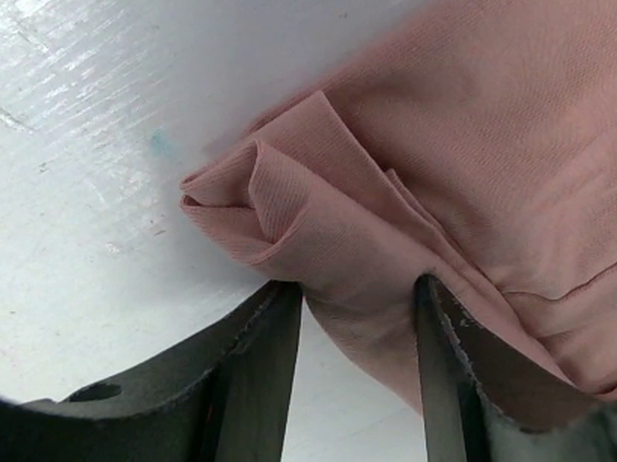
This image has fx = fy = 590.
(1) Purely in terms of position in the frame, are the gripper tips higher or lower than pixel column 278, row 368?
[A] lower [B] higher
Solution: B
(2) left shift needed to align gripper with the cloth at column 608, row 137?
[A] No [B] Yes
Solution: A
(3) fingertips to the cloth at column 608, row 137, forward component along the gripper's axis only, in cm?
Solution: 2.7 cm.
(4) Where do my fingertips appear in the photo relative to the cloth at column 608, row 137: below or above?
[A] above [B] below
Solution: B
